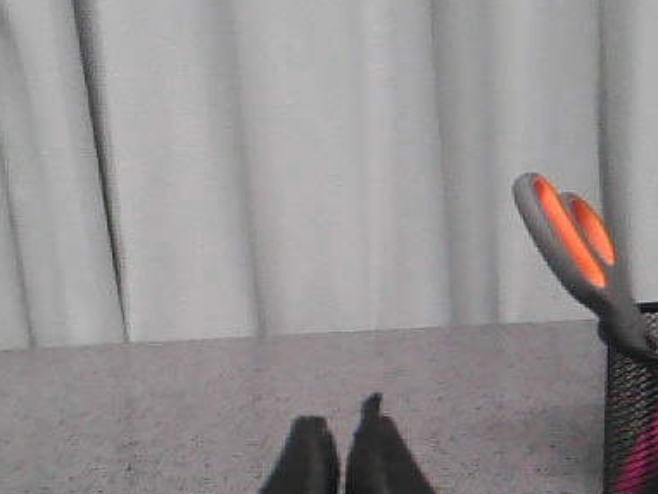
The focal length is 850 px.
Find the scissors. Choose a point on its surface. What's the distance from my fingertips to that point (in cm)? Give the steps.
Where the fingertips would meet: pixel (340, 477), depth: about 11.6 cm
Scissors: pixel (570, 234), depth: about 41.2 cm
Ahead = object depth - fingertip depth = 41.2 - 11.6 = 29.6 cm
Right of the fingertips: about 11.1 cm
Down from the fingertips: about -3.4 cm
Distance = sqrt(ahead^2 + right^2 + down^2) = sqrt(29.6^2 + 11.1^2 + (-3.4)^2) = 31.8 cm
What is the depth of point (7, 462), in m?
0.492
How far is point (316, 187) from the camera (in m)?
0.696
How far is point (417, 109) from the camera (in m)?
0.655
